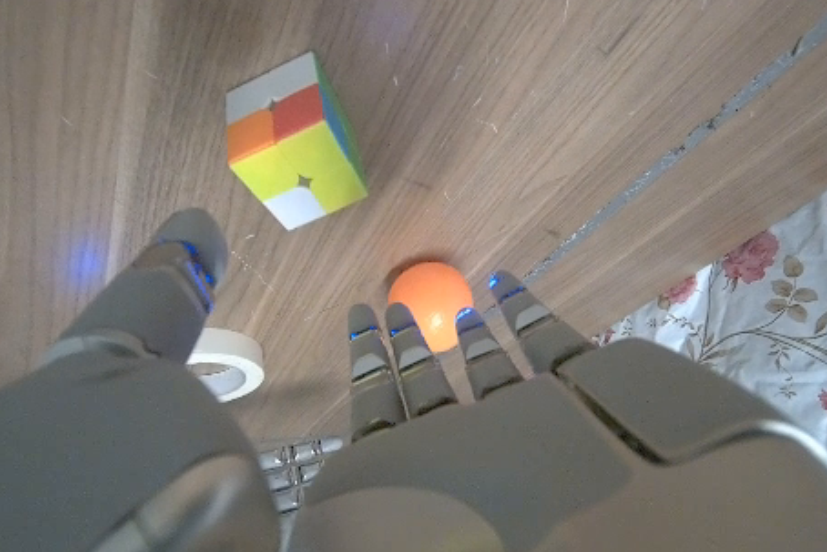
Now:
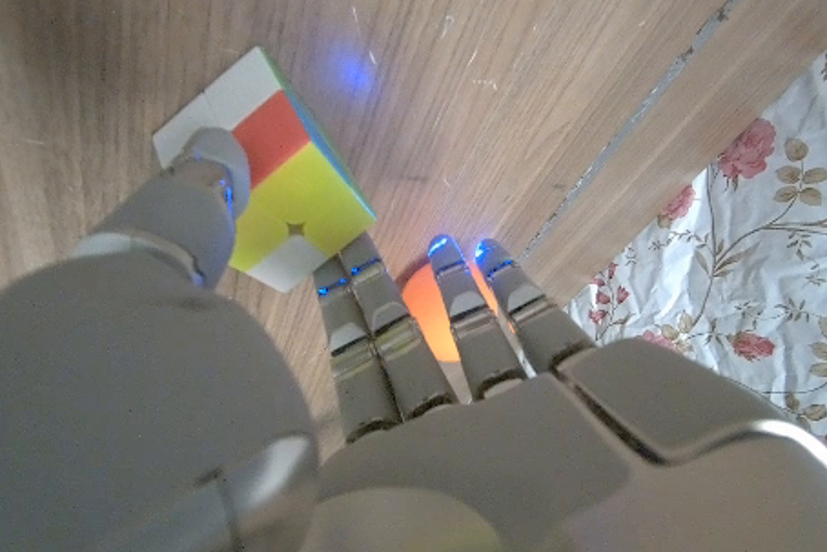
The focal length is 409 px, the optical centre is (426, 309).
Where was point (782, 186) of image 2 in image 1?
[774, 297]
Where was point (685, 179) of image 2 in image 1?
[689, 268]
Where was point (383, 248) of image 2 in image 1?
[385, 237]
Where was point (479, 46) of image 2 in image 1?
[484, 94]
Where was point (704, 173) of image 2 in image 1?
[708, 268]
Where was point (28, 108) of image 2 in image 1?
[154, 53]
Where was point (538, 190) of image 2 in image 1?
[532, 230]
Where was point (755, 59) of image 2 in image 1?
[754, 173]
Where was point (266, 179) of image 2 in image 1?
[286, 139]
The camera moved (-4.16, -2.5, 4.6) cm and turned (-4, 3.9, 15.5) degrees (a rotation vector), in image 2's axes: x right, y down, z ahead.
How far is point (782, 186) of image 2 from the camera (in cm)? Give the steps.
In image 1: (774, 297)
Lens distortion: small, but non-square pixels can throw off triangulation
Estimated depth ≈ 44.5 cm
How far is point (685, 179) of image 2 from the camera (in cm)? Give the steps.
In image 1: (689, 268)
Lens distortion: small, but non-square pixels can throw off triangulation
Estimated depth ≈ 49.2 cm
